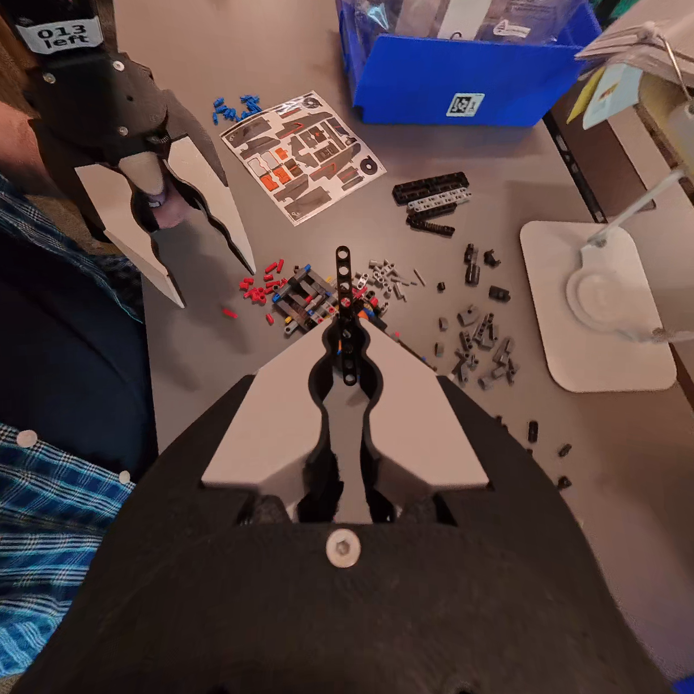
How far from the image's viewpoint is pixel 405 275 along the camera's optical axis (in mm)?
348

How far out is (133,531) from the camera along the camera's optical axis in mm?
55

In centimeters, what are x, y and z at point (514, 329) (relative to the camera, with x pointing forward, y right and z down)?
(34.7, 20.0, -2.1)

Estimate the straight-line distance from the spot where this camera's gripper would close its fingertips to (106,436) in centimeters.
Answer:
24.0

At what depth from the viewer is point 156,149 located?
0.678 ft

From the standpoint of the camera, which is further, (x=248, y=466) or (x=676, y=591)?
(x=676, y=591)

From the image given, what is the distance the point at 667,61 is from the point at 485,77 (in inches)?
7.59

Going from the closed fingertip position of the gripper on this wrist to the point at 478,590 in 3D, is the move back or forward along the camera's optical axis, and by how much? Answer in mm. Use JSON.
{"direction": "back", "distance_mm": 108}

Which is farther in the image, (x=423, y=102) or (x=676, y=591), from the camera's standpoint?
(x=423, y=102)

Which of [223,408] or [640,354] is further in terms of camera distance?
[640,354]

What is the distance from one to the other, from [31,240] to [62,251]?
0.081 ft

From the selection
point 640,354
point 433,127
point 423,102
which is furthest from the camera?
point 433,127

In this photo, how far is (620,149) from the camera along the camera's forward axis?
0.45 metres

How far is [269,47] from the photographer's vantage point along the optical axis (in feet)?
1.37

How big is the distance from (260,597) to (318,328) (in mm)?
88

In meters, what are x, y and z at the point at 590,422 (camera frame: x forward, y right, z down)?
(0.326, 0.273, 0.084)

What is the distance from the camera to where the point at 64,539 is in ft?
0.67

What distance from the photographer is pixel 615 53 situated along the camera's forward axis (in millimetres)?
257

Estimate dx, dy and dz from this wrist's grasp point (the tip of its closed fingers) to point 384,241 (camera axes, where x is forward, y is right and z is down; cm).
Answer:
(20.4, 4.5, -11.4)

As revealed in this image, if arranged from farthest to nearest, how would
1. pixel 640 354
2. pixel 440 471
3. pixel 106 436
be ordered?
pixel 640 354 → pixel 106 436 → pixel 440 471

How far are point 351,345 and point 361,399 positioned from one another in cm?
16.8

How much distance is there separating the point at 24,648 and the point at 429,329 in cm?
42.2

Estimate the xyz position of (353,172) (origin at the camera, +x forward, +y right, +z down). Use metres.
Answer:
(0.377, 0.009, -0.226)

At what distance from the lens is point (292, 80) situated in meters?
0.41

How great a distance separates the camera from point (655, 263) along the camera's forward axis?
0.40m

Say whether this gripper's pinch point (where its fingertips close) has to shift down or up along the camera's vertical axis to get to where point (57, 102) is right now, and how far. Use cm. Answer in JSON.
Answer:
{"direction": "up", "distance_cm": 13.6}

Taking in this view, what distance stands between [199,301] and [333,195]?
8.14 inches
